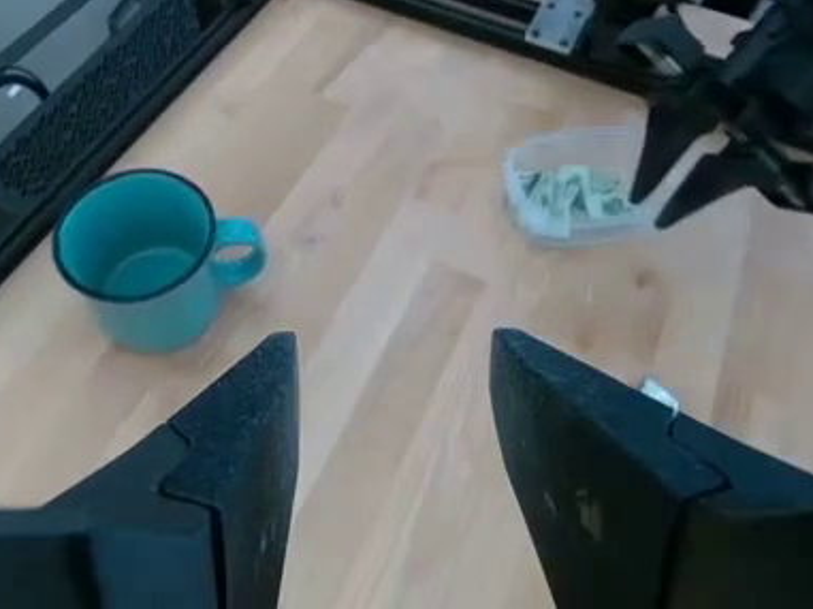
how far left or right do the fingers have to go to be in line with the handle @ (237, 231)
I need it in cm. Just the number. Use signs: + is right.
-7.5

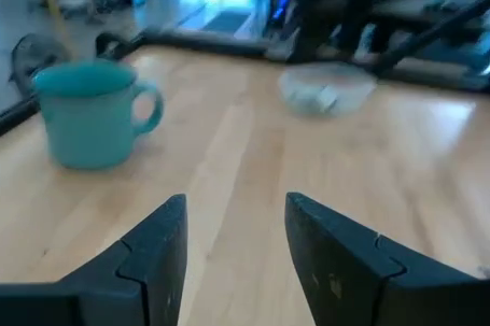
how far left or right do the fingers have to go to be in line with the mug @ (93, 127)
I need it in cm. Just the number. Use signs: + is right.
-12.3

